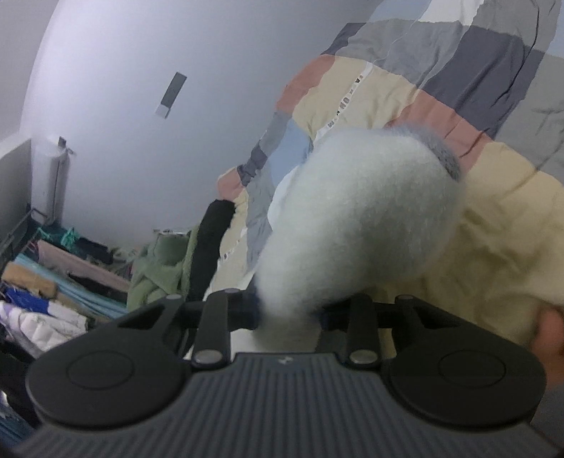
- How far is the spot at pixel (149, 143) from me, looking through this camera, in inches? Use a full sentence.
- The spot at pixel (149, 143) sits 72.3 in from the camera.
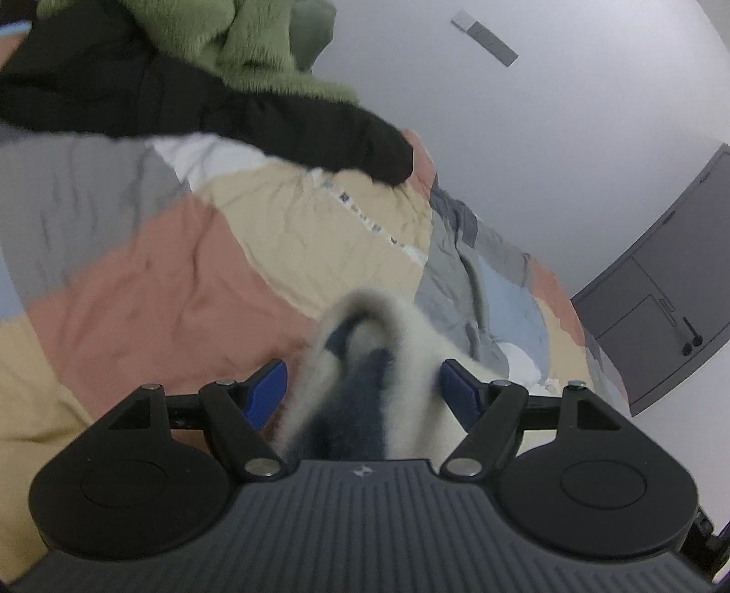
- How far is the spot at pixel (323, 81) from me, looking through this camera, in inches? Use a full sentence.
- The spot at pixel (323, 81) sits 19.1 in from the camera.
